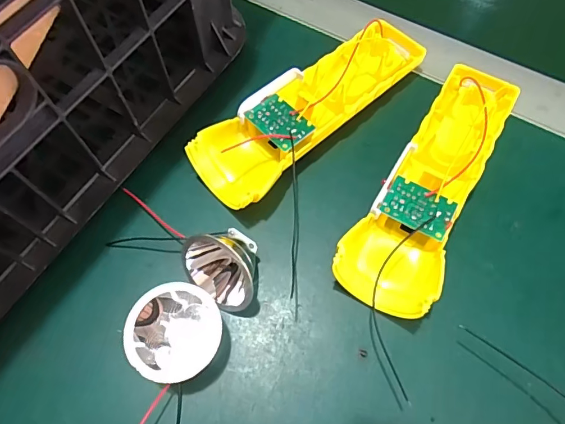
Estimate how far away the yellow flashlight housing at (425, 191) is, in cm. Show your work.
Edge pixels: (471, 67), (377, 309)
Actual span ≈ 14.7 cm
Apparent span = √((471 − 377)² + (309 − 67)²) = 260 px
Focal length ≈ 430 px
Depth = focal length × actual span / apparent span = 430 × 14.7 / 260 = 24.3 cm
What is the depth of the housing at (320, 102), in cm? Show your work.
Edge pixels: (205, 185), (394, 26)
Actual span ≈ 15.3 cm
Apparent span = √((394 − 205)² + (185 − 26)²) = 247 px
Depth = focal length × actual span / apparent span = 430 × 15.3 / 247 = 26.6 cm
